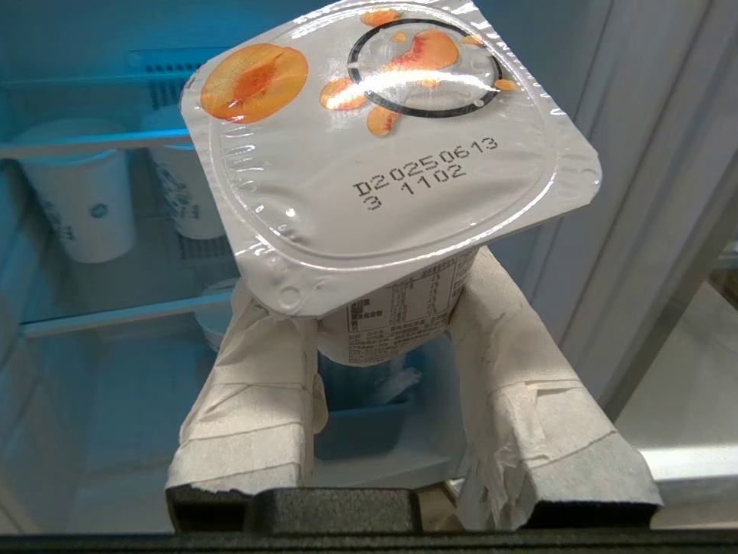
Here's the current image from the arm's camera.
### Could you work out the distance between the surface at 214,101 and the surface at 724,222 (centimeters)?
About 21.8 cm.

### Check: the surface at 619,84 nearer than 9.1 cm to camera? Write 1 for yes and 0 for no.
0

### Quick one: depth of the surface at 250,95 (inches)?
About 3.4 in.

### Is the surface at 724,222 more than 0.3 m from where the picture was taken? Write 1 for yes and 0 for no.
0

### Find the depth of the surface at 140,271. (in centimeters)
About 42.0 cm.

